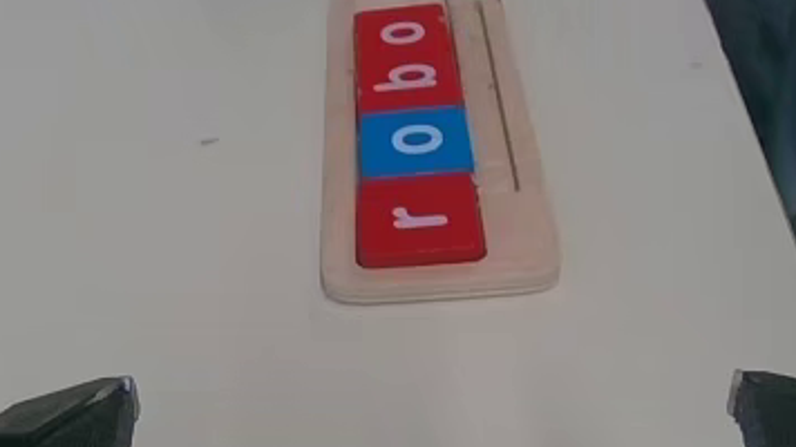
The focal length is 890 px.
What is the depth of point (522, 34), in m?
0.28
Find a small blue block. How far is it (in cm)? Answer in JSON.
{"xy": [399, 141], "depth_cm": 23.6}
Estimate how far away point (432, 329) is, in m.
0.20
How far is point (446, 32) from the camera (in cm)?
27.3
